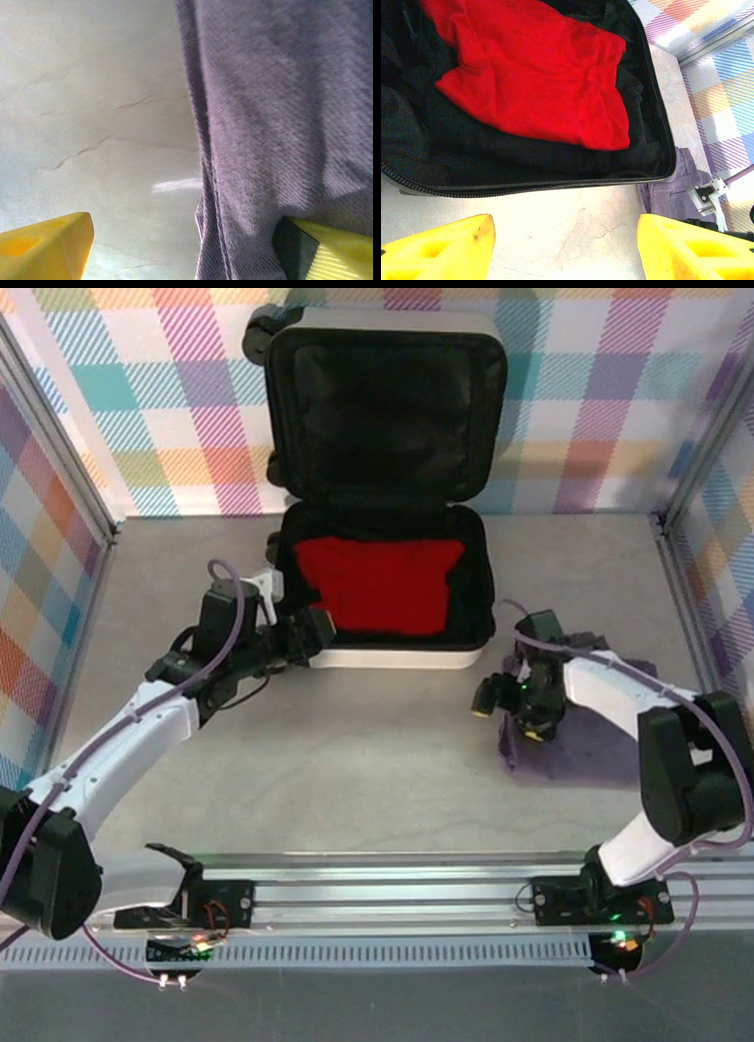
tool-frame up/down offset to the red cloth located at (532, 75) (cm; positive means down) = -2.1
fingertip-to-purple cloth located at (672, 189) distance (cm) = 43.6
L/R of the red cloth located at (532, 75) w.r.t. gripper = left
